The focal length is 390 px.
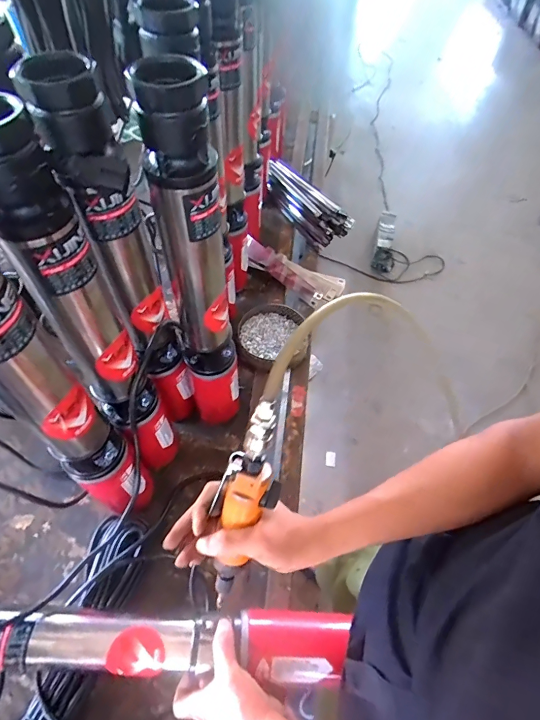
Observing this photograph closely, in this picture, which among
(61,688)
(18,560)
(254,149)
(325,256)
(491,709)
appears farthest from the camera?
(325,256)

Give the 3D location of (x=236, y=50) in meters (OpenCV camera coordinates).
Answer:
(-0.044, -0.410, 0.522)

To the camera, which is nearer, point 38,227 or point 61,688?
point 38,227

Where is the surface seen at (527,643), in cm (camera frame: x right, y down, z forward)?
(17.7, 19.4, 27.0)

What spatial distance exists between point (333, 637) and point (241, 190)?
2.280 feet

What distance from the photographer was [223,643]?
45.1cm

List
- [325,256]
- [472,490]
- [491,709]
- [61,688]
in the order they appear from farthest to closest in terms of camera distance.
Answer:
[325,256]
[61,688]
[472,490]
[491,709]

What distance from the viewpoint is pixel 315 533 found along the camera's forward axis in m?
0.389

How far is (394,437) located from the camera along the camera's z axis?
5.153ft

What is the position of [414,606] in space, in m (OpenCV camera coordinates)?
(0.151, 0.257, 0.413)

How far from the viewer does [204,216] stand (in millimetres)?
354

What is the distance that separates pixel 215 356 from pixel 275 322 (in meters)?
0.275

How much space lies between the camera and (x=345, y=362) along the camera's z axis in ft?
6.224

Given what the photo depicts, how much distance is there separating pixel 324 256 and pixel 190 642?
1.988m

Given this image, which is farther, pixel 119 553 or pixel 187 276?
pixel 119 553

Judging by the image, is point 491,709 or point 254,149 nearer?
point 491,709

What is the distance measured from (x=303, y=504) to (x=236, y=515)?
1.205 meters

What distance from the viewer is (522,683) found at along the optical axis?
261mm

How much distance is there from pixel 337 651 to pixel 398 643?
10.7 centimetres

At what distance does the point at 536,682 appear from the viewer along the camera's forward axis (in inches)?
10.03

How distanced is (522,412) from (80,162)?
2.059m

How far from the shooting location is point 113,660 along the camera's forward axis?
447mm

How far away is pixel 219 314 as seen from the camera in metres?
0.471
